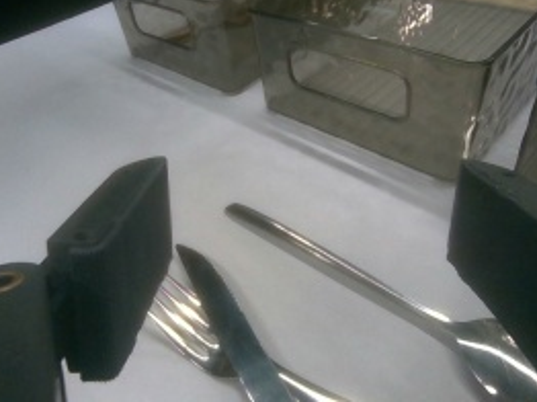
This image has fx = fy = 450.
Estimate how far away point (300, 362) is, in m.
0.184
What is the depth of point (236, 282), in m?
0.218
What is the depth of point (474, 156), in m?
0.246
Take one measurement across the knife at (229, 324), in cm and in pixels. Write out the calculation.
Actual size ≈ 1.4 cm
Opposite edges: (216, 332), (245, 316)
Apparent size = √((245 - 216)² + (332 - 316)²) = 33 px
